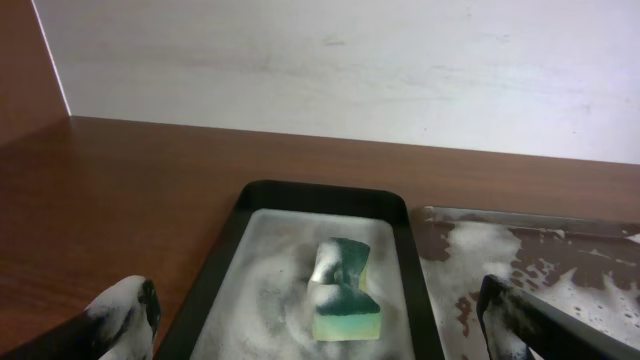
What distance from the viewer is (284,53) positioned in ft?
1.815

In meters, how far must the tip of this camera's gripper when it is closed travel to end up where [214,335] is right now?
0.202

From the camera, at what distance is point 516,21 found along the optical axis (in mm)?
503

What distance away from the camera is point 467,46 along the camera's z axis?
20.73 inches

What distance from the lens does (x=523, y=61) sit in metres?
0.532

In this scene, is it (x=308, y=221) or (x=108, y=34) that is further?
(x=108, y=34)

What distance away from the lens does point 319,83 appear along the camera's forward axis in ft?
1.885

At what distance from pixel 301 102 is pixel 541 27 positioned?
405 millimetres

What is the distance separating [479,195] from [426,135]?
175 millimetres

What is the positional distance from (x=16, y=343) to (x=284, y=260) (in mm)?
216

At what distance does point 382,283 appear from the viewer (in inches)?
12.34

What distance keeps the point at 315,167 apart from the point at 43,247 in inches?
13.61

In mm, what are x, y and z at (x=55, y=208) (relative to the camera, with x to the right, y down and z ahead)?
(-322, 33, 389)

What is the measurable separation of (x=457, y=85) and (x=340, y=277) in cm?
43.5

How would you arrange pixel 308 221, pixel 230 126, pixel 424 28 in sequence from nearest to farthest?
pixel 308 221
pixel 424 28
pixel 230 126

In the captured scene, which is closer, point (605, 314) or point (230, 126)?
point (605, 314)

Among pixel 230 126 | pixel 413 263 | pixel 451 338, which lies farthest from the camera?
pixel 230 126

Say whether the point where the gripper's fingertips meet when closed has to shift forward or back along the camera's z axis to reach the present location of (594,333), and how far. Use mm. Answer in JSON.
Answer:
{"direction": "back", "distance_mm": 32}

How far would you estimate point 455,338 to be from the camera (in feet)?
0.879

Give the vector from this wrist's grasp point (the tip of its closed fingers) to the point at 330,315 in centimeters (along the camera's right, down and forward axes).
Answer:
(0.8, 6.9, 15.2)

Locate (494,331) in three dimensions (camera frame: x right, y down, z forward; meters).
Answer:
(0.047, 0.041, 0.088)

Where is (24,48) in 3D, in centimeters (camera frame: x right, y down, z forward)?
(-50.4, -22.5, 54.6)

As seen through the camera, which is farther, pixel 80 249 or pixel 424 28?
pixel 424 28

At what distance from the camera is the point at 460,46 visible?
527 millimetres

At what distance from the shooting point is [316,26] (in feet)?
1.733

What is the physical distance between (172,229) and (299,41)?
362 millimetres

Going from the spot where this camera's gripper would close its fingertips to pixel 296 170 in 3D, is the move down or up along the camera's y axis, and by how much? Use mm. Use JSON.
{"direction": "up", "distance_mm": 50}
